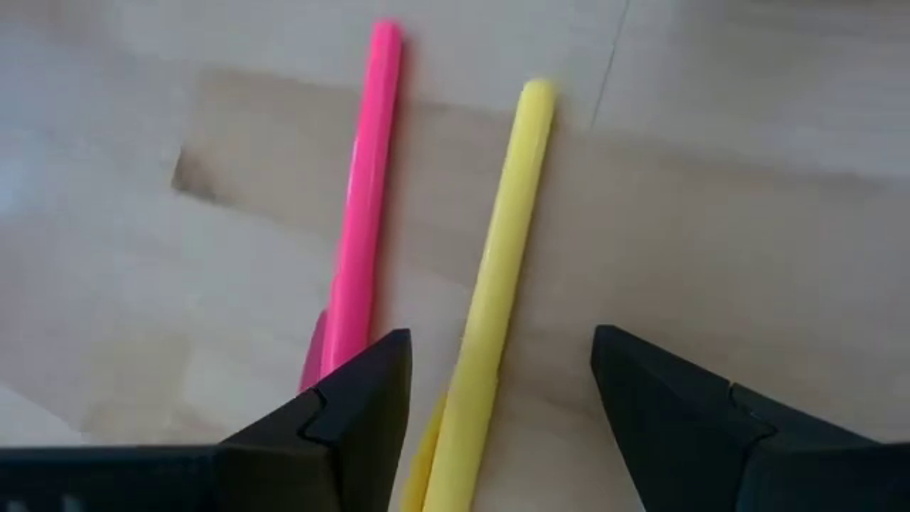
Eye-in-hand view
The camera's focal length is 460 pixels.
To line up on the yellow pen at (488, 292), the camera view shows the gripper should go up.
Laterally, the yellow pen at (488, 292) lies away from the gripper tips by 0.3 cm to the left.
